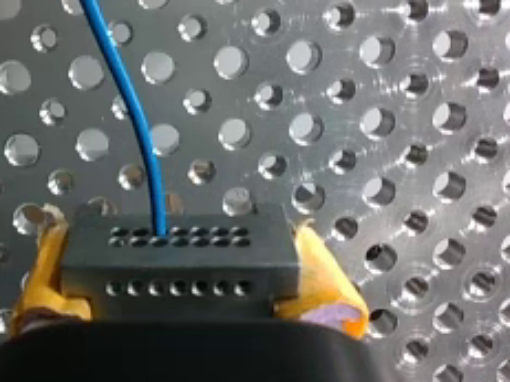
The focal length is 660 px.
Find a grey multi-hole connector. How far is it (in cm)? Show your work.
Position in the image: (208, 272)
Edge pixels: (62, 269), (296, 261)
Apparent size = sqrt((296 - 62)^2 + (269 - 261)^2) = 234 px
Physical size: about 4.0 cm
Depth = focal length * physical size / apparent size = 660 * 4.0 / 234 = 11.3 cm
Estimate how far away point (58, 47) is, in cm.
18.0
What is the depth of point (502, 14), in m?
0.183
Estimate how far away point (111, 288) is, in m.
0.114
